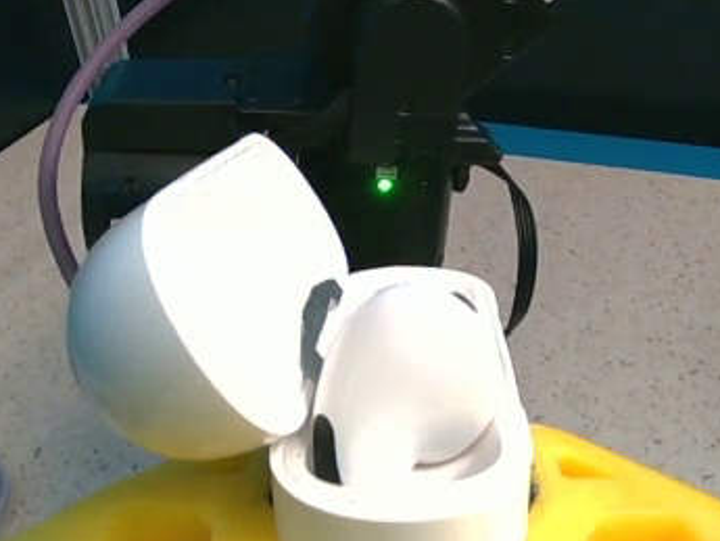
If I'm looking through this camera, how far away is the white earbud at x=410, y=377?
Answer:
Around 6.4 cm.
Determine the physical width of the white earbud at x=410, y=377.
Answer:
Around 1.6 cm.
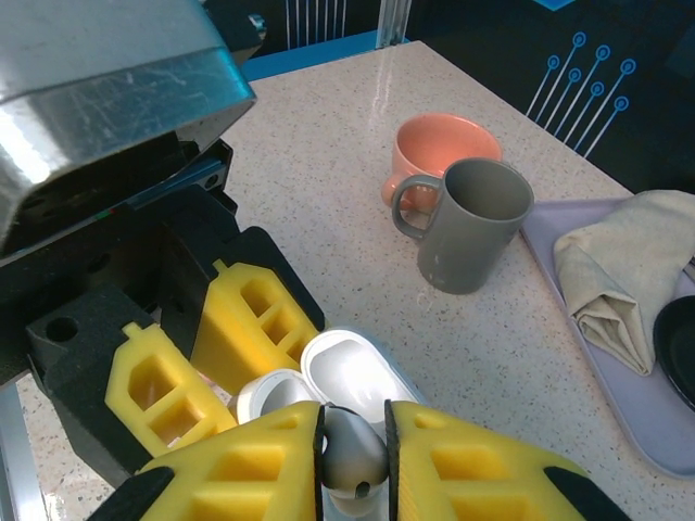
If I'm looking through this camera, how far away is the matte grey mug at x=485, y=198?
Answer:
Around 40.2 cm.
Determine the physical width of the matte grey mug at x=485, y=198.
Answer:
Around 10.8 cm.
